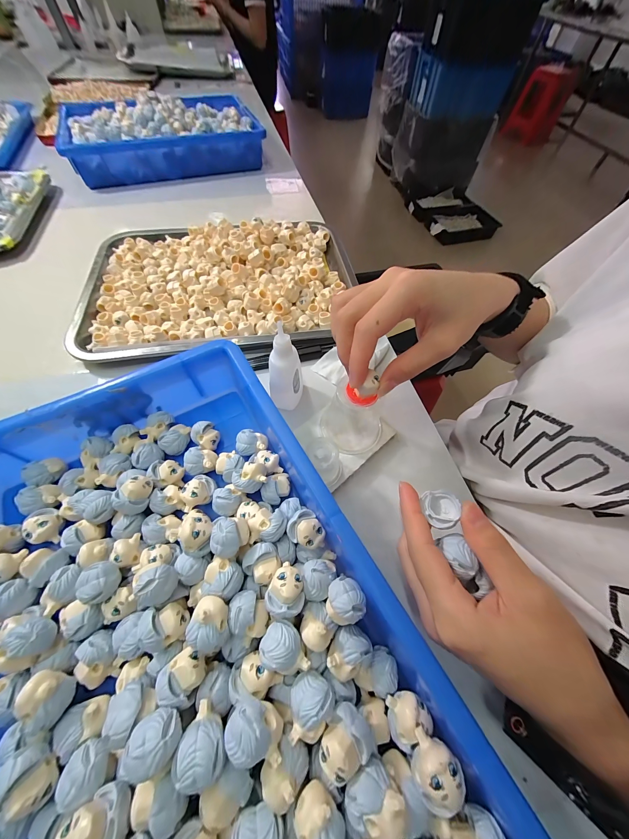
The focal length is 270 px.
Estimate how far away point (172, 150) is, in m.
0.538
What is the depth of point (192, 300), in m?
0.349
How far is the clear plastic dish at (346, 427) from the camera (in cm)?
27.0
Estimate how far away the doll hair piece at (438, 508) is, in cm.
17.3
